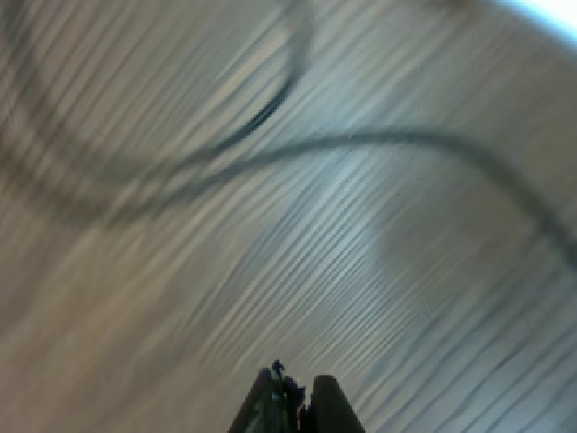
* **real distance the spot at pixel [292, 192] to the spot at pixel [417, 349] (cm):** 10.4
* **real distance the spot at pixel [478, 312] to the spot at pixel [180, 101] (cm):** 18.9
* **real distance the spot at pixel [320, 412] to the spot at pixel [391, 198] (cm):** 19.6
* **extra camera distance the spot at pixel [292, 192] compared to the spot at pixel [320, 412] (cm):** 19.8
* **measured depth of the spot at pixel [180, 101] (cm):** 28.3
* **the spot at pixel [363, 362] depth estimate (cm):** 27.7
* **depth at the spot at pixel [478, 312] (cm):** 26.0
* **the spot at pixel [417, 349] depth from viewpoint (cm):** 26.9
